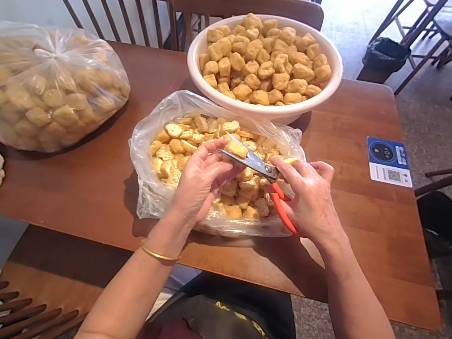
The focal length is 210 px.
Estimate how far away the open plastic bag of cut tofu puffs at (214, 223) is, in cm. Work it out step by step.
Endpoints: (130, 158), (305, 158)
Physical span ≈ 31.8 cm
Apparent span = 305 - 130 = 175 px
Distance from the camera = focal length · physical span / apparent span = 210 · 31.8 / 175 = 38.2 cm
